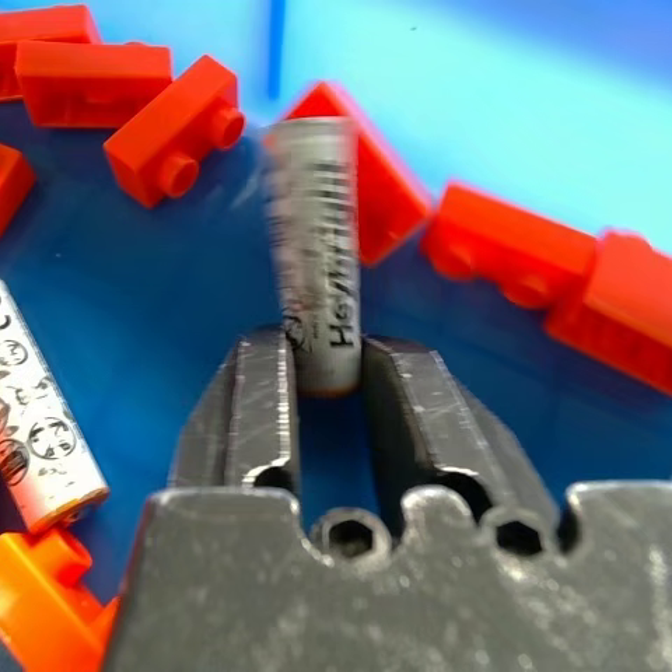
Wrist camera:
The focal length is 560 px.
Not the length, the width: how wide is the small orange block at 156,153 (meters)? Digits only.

0.016

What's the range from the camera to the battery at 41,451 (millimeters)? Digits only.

91

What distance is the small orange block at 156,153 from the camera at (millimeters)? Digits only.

110

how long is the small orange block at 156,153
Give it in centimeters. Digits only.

3.2

